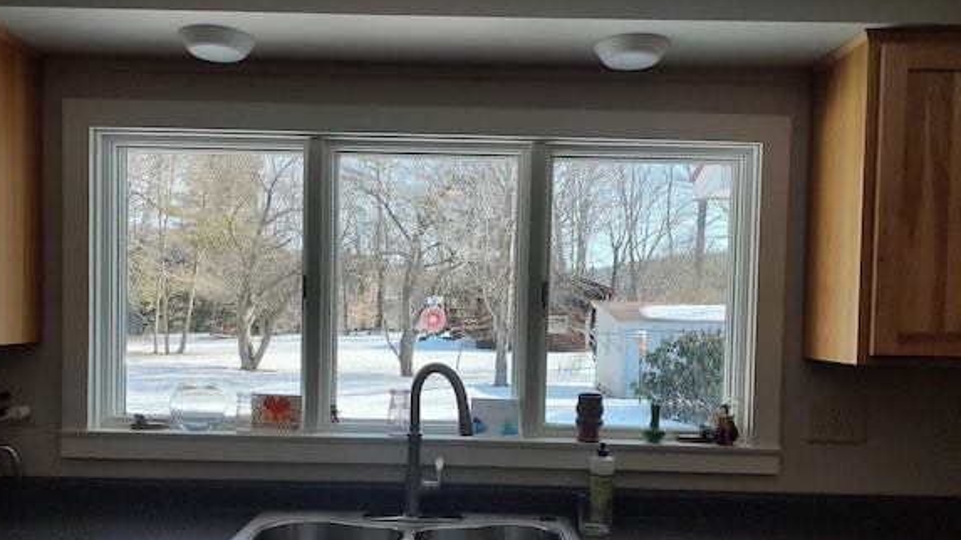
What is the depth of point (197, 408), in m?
2.068
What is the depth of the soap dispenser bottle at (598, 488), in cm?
185.6
